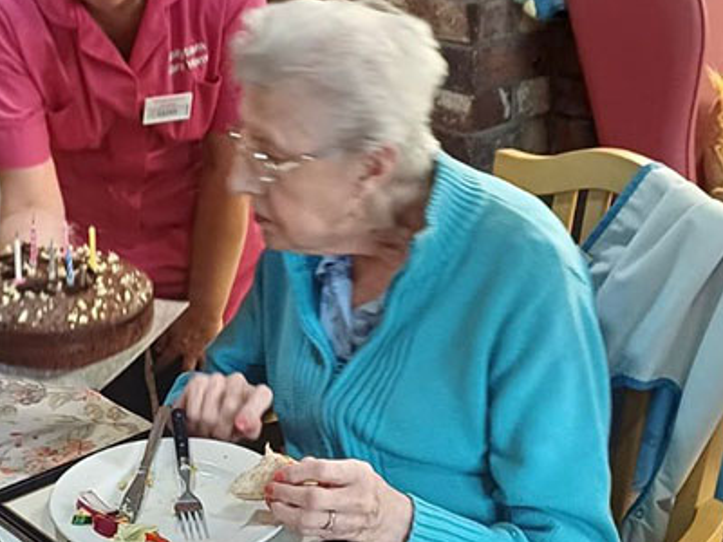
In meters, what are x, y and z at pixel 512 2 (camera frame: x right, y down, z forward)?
(0.34, -0.61, 2.88)

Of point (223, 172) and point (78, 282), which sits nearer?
point (78, 282)

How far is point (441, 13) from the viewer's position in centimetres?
288

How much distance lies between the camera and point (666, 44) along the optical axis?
253 cm

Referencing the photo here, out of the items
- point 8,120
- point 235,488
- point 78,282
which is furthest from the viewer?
point 8,120

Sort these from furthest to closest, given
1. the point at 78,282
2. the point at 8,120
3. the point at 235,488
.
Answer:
1. the point at 8,120
2. the point at 78,282
3. the point at 235,488

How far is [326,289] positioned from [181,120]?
2.07 feet

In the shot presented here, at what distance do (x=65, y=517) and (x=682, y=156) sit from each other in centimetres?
169

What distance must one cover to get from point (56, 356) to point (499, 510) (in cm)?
53

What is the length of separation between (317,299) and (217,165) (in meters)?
0.63

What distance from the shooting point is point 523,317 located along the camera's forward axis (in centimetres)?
133

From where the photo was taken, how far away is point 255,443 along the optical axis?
5.25ft

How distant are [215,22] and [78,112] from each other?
10.5 inches

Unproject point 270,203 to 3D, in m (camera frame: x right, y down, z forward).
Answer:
(-0.10, -0.07, 1.36)

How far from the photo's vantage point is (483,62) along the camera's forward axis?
2863mm

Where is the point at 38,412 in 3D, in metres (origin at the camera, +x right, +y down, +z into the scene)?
(-0.39, 0.17, 1.51)

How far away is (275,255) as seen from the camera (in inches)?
60.9

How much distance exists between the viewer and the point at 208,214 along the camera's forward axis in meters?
2.06

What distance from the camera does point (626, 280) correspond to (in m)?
1.46

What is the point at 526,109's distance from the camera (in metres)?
3.02

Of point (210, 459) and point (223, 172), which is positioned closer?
point (210, 459)

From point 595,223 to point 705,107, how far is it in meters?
0.99

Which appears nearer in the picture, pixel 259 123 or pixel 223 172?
pixel 259 123
